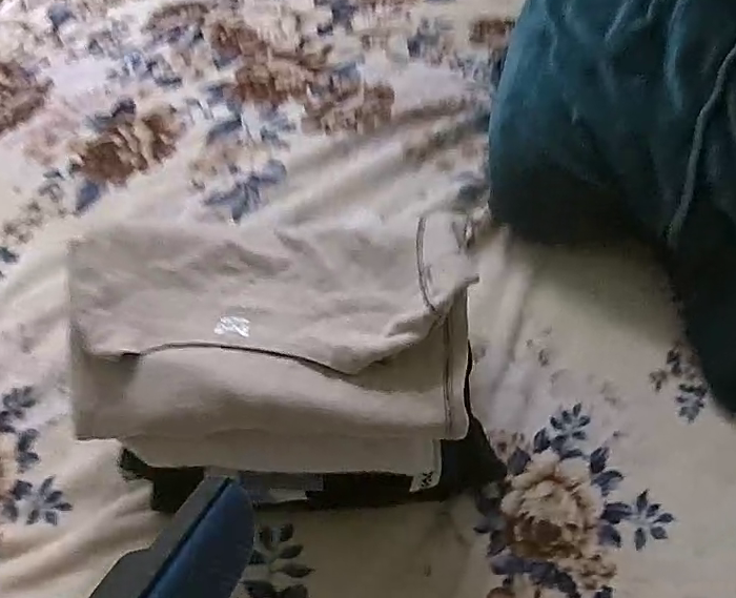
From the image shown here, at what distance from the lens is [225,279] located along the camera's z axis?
512mm

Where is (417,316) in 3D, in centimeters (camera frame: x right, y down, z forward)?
(3.6, 1.3, 46.2)

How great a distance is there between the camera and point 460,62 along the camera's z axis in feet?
3.167

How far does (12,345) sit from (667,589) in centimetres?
74.0

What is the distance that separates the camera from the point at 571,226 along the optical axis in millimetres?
718

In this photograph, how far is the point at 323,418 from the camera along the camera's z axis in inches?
17.73

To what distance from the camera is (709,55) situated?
2.089ft

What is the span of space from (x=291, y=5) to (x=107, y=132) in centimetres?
42.1

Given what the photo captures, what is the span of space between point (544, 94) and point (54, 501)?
69.0 centimetres

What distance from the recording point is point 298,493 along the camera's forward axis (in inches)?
20.84

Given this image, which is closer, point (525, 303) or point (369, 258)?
point (369, 258)

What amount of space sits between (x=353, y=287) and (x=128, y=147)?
1.821ft

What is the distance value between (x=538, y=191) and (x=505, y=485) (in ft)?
1.069

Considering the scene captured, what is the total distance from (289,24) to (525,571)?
0.932m

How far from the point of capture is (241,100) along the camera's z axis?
0.930 m

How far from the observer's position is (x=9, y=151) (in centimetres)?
89.6

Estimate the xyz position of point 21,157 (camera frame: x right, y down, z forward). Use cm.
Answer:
(-55.1, -21.0, 88.8)

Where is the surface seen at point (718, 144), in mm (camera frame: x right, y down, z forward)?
(370, -170, 608)

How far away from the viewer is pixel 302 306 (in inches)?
19.37

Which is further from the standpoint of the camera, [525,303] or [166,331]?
[525,303]
